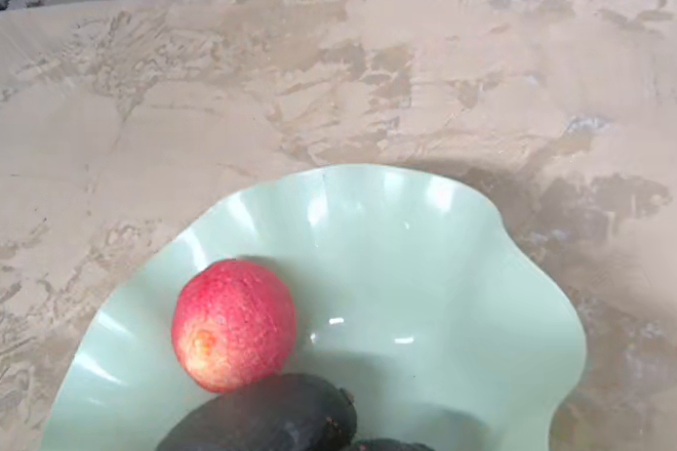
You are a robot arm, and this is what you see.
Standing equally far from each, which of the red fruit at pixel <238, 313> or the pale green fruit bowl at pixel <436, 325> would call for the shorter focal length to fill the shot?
the pale green fruit bowl
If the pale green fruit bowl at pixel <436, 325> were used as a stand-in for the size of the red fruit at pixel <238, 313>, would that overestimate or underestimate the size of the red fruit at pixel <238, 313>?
overestimate
